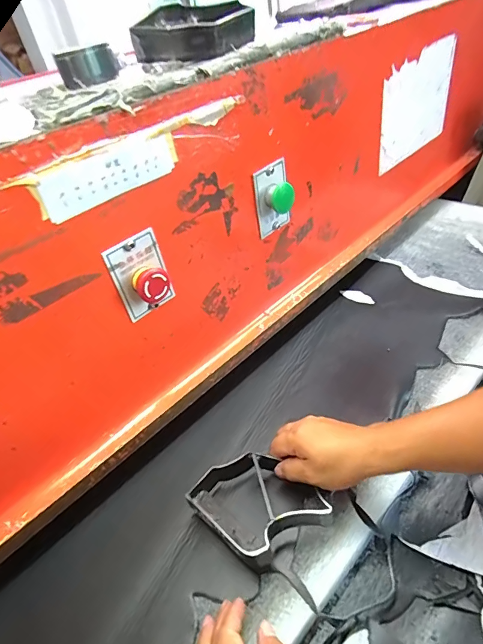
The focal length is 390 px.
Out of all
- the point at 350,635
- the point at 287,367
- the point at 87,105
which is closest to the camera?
the point at 87,105

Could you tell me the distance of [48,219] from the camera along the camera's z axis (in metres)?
0.33

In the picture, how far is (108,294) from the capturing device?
0.40 meters

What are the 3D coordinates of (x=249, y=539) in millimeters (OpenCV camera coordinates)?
(8, 219, 394)

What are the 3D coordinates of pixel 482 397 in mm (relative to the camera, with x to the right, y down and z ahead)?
(218, 69, 352)

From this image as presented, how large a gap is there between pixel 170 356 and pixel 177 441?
124mm

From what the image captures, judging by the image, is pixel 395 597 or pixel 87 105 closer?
pixel 87 105

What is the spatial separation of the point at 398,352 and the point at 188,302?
1.098 feet

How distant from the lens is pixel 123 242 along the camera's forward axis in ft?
1.28

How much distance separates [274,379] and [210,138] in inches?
13.31

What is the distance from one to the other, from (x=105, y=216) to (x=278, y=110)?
0.826 feet

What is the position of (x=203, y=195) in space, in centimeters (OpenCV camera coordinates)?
(-4.2, -14.2, 43.8)

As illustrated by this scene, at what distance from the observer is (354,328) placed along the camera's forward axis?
639 mm

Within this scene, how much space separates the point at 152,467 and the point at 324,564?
0.24m

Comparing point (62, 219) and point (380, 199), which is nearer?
point (62, 219)

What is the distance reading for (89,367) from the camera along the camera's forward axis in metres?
0.42

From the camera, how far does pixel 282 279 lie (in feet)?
1.97

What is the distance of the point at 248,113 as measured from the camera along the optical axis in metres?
0.43

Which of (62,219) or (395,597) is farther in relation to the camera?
(395,597)

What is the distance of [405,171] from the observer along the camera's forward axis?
0.82m

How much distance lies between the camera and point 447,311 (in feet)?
2.13

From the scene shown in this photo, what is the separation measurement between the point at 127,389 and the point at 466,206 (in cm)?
84.1

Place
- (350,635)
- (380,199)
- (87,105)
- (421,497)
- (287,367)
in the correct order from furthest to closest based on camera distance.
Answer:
(380,199) → (287,367) → (421,497) → (350,635) → (87,105)
